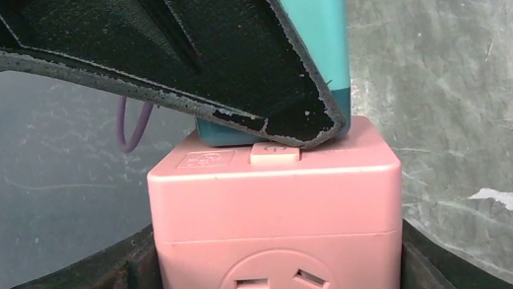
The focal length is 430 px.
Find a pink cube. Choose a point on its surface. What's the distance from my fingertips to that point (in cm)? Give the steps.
Where the fingertips would meet: at (289, 215), depth ≈ 14.9 cm
Pink cube: at (278, 263), depth ≈ 9.9 cm
Ahead = object depth - fingertip depth = 9.9 - 14.9 = -5.0 cm
Right of the fingertips ≈ -0.1 cm
Down from the fingertips ≈ 0.5 cm
Distance = sqrt(ahead^2 + right^2 + down^2) = sqrt((-5.0)^2 + (-0.1)^2 + 0.5^2) = 5.0 cm
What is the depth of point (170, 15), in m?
0.091
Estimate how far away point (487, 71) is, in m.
0.300
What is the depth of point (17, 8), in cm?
8.9
